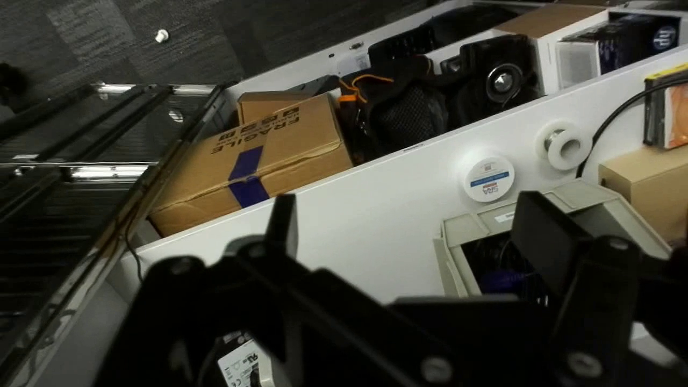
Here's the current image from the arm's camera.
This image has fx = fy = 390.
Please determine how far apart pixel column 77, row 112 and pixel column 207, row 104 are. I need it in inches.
The distance is about 13.2 inches.
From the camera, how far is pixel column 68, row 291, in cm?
Depth: 43.0 centimetres.
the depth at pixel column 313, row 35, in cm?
Close to 144.2 centimetres.
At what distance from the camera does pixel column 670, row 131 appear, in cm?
Approximately 50.2 centimetres.
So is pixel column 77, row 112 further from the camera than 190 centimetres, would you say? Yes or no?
no
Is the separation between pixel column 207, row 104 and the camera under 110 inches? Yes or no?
yes
